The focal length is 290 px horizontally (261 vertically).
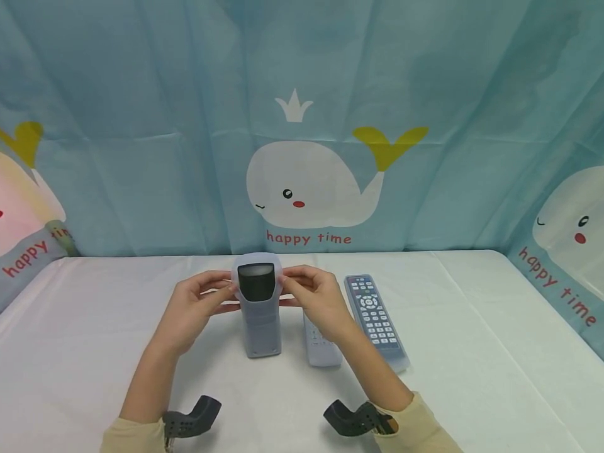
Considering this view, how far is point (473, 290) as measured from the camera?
59.0 centimetres

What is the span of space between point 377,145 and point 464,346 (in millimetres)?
391

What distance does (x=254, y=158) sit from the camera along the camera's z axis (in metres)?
0.506

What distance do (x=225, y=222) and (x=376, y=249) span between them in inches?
13.44

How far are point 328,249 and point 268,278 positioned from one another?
0.941 ft

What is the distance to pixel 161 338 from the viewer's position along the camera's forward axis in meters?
0.320

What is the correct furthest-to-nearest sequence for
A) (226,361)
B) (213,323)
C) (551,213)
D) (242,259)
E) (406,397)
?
(551,213) → (213,323) → (226,361) → (242,259) → (406,397)

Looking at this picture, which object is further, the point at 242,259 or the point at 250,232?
the point at 250,232

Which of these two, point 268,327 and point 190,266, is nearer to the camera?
point 268,327

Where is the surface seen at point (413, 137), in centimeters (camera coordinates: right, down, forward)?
(17.9, -15.8, 47.6)

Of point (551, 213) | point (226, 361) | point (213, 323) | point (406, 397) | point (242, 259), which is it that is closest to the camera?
point (406, 397)

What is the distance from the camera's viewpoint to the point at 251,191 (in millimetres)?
554

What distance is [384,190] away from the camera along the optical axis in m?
0.549

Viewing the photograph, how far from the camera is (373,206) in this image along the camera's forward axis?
0.573 metres

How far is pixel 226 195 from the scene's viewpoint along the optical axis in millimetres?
547

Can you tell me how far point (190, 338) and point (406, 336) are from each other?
355mm

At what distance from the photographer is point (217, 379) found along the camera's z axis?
43.3 cm

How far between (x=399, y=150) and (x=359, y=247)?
258 millimetres

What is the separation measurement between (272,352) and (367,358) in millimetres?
175

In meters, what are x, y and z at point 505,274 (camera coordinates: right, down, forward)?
(0.426, 0.112, 0.629)

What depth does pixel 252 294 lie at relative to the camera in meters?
0.395

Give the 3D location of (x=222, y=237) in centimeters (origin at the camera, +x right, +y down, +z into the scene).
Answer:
(-17.0, 2.7, 61.9)

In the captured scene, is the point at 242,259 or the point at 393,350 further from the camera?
the point at 393,350
